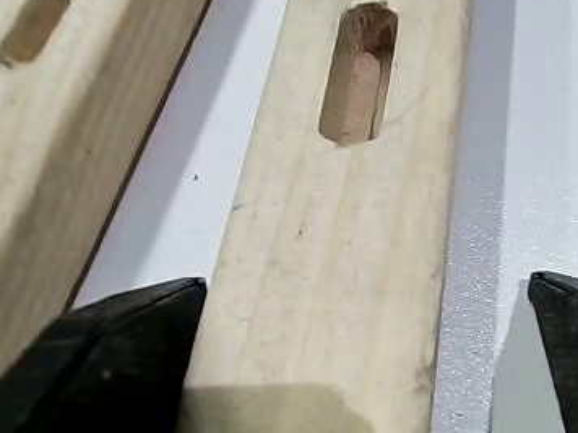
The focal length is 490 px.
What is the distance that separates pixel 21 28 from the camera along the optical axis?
12.4 centimetres

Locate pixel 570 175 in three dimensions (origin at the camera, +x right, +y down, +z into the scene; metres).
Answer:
(0.064, -0.009, 0.106)

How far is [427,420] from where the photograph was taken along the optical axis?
2.61 inches

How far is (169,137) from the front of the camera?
0.424ft

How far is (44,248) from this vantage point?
0.10 meters

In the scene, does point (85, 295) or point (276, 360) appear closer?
point (276, 360)

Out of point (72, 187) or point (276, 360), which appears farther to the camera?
point (72, 187)

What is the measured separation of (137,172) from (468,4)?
0.271 feet

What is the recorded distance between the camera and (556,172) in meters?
0.11

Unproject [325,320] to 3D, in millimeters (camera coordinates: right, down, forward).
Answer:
(6, 16, 76)

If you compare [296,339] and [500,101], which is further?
[500,101]

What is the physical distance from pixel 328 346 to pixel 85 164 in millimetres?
73

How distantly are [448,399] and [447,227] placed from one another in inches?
1.50

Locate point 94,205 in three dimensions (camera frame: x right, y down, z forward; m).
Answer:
(-0.042, -0.002, 0.115)

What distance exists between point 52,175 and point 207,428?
6.4 centimetres

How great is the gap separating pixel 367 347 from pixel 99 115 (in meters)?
0.08

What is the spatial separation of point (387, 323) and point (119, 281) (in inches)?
2.64

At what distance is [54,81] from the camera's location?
11.6 cm

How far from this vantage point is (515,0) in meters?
0.13

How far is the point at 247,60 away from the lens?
5.29 inches

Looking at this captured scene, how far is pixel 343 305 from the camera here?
0.08m
